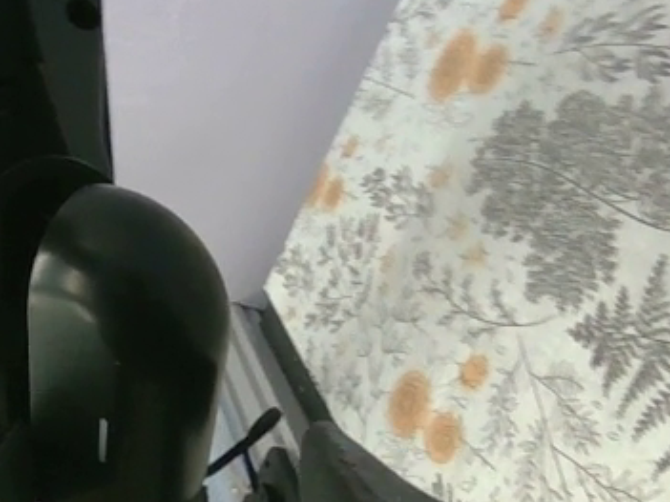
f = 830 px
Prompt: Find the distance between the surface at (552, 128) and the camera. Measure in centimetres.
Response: 45.9

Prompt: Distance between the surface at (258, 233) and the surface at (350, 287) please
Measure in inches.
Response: 7.5

